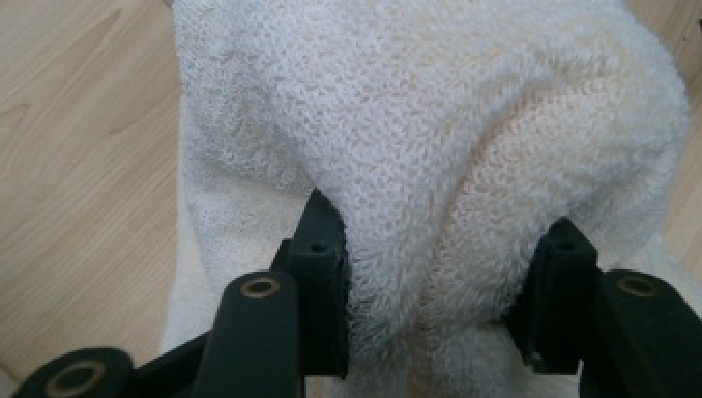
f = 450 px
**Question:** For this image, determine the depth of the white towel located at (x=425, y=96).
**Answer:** 2.8 inches.

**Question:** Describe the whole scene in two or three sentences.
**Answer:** A black two-fingered gripper reaches in from the bottom of the view, with a finger on each side of a bunched-up white terry cloth that looks like a towel. The cloth lies over a light wood-grain surface, which shows mainly on the left and at the right edge.

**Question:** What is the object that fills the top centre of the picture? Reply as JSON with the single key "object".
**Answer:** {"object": "white towel"}

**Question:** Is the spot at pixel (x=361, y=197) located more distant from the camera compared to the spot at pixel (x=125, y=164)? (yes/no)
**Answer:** No.

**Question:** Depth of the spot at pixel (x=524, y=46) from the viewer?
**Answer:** 2.8 inches.

